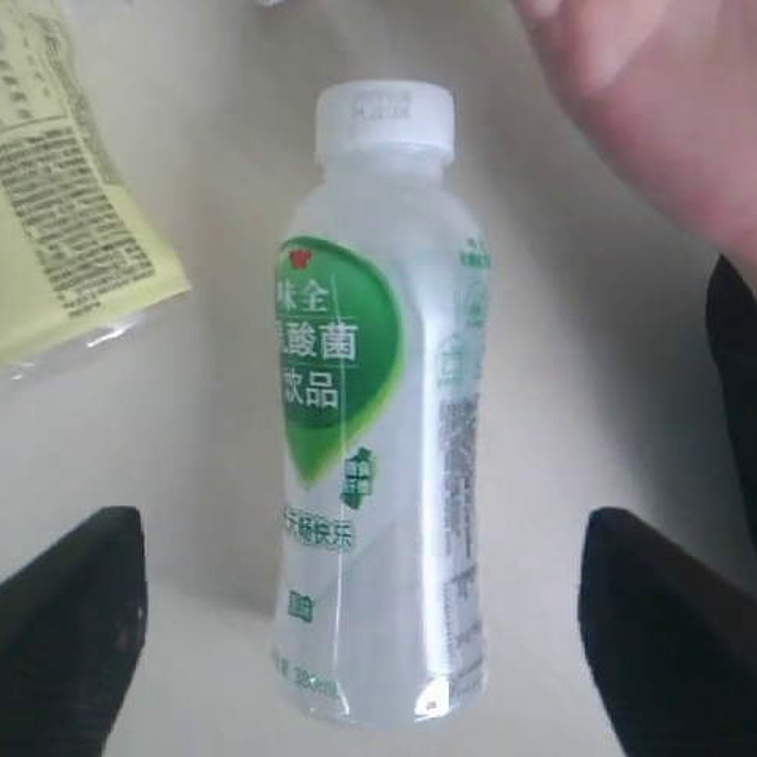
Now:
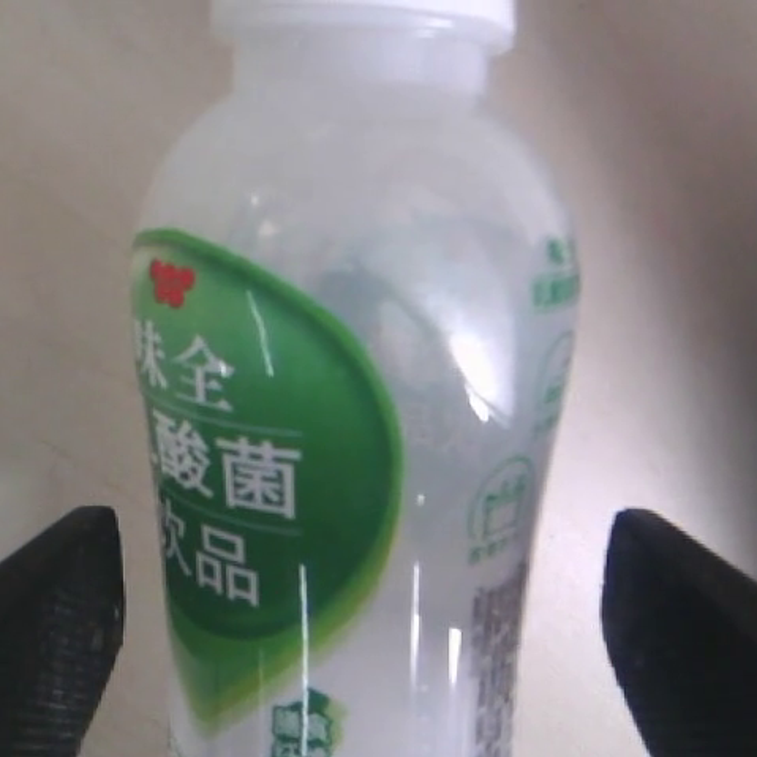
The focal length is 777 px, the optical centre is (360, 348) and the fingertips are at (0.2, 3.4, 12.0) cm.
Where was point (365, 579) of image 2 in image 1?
[387, 387]
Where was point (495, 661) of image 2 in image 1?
[453, 446]
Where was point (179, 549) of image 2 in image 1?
[297, 391]
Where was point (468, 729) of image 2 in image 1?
[440, 480]
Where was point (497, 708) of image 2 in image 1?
[456, 475]
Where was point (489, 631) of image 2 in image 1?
[448, 427]
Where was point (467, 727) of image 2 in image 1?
[439, 478]
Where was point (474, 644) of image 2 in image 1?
[440, 431]
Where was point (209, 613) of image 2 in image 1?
[311, 419]
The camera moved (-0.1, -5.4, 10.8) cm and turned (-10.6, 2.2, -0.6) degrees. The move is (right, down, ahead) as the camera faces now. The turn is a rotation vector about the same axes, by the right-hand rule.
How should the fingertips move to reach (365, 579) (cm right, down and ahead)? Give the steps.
Match in image 1: (387, 387)
Lens distortion: small
With the camera's turn undone = (387, 387) rotated by (10.6, -2.2, 0.6) degrees = (358, 243)
Disparity in y = 243 − 579 = -336 px
Pixels from centre = 243 − 348 = -105 px
Depth = (focal length × move down − pixels from centre × move ahead) ÷ disparity = (777 × (-5.4) − (-105) × 10.8) ÷ (-336) = (-4195.8 − (-1134)) ÷ (-336) = -3061.8 ÷ (-336) = 9.1 cm
Right of the camera = (x − centre x) × depth ÷ focal length = (365 − 360) × 9.1 ÷ 777 = 0.1 cm
Down from the camera = (y − centre y) × depth ÷ focal length = (579 − 348) × 9.1 ÷ 777 = 2.7 cm
From the fingertips = (right, down, depth) − fingertips = (0.1, 2.7, 9.1) − (0.2, 3.4, 12.0) = (-0.1, -0.7, -2.9) cm
Is that point where the fingertips would close? maybe
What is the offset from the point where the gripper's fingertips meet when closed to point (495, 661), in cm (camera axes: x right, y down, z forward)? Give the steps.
Match in image 1: (453, 446)
Lens distortion: small
With the camera's turn undone = (453, 446) rotated by (10.6, -2.2, 0.6) degrees = (422, 302)
Disparity in y = 302 − 661 = -359 px
Pixels from centre = 302 − 348 = -46 px
Depth = (focal length × move down − pixels from centre × move ahead) ÷ disparity = (777 × (-5.4) − (-46) × 10.8) ÷ (-359) = (-4195.8 − (-496.8)) ÷ (-359) = -3699 ÷ (-359) = 10.3 cm
Right of the camera = (x − centre x) × depth ÷ focal length = (495 − 360) × 10.3 ÷ 777 = 1.8 cm
Down from the camera = (y − centre y) × depth ÷ focal length = (661 − 348) × 10.3 ÷ 777 = 4.1 cm
From the fingertips = (right, down, depth) − fingertips = (1.8, 4.1, 10.3) − (0.2, 3.4, 12.0) = (1.6, 0.7, -1.7) cm
Is that point where the fingertips would close? yes
